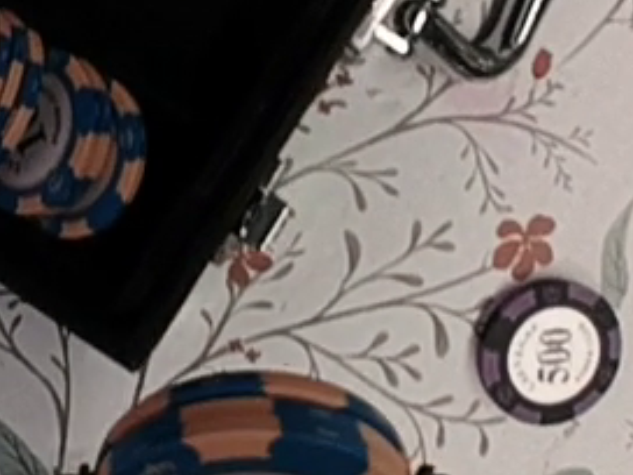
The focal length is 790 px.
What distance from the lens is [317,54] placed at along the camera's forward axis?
16.5 cm

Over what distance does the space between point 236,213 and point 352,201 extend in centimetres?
4.4

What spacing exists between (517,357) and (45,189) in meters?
0.126

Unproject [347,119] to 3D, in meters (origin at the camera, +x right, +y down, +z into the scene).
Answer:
(0.008, -0.030, 0.201)

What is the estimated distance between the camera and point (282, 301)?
0.206 meters

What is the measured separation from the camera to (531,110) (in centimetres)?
20.3

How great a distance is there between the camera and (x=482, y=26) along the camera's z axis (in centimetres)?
20.0

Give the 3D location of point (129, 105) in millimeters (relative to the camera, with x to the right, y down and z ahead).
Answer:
(-41, -29, 170)

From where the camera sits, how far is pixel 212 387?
3.36 inches

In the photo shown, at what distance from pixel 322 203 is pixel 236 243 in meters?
0.024

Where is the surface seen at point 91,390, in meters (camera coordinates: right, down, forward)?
(-0.059, 0.042, 0.206)

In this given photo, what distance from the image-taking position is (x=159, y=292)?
0.558ft

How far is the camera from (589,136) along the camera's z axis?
0.205m

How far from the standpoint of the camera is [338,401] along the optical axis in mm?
87

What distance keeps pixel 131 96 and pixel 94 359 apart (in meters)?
0.075

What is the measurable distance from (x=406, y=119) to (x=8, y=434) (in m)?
0.138

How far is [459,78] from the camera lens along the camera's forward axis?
0.201 m

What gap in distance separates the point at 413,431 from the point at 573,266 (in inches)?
2.43
